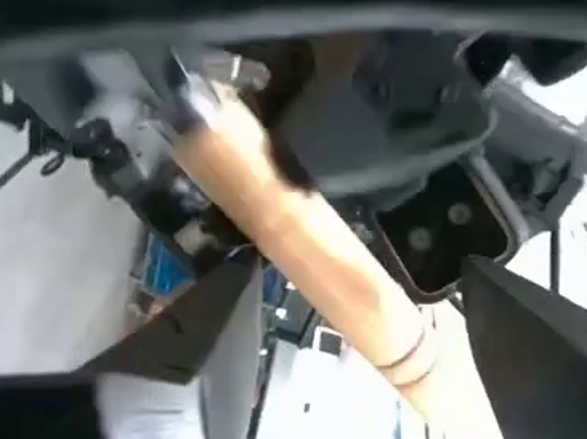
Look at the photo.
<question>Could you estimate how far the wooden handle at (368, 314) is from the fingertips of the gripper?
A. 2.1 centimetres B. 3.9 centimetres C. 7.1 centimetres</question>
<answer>A</answer>
